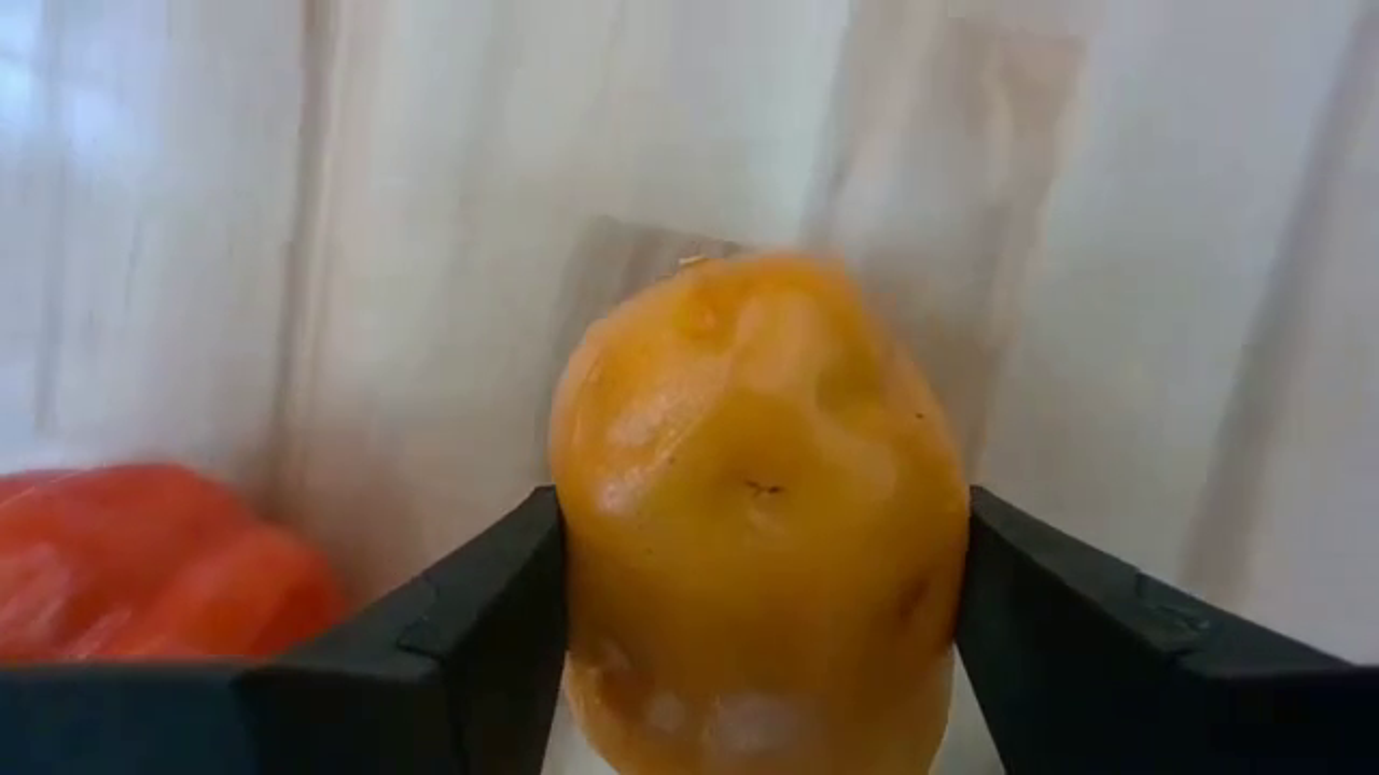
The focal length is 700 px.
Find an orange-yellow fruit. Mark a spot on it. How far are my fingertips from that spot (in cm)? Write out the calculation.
Where the fingertips would meet: pixel (760, 515), depth: about 11.0 cm
Orange-yellow fruit: pixel (753, 506), depth: about 8.3 cm
Ahead = object depth - fingertip depth = 8.3 - 11.0 = -2.7 cm
Right of the fingertips: about -0.3 cm
Down from the fingertips: about -0.6 cm
Total distance = sqrt(ahead^2 + right^2 + down^2) = sqrt((-2.7)^2 + (-0.3)^2 + (-0.6)^2) = 2.8 cm
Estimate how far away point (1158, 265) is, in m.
0.130
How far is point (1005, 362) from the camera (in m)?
0.135
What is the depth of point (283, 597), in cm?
10.9
